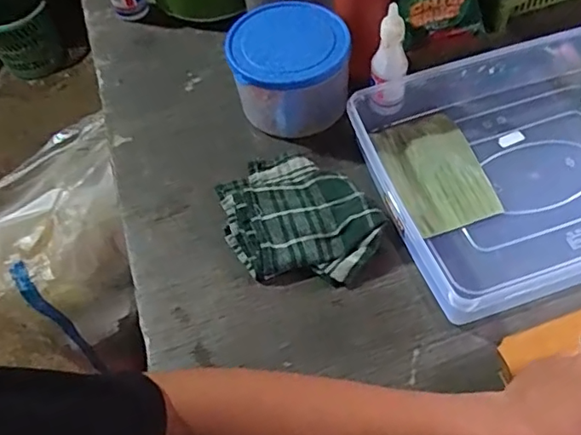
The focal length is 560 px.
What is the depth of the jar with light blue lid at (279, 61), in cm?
66.5
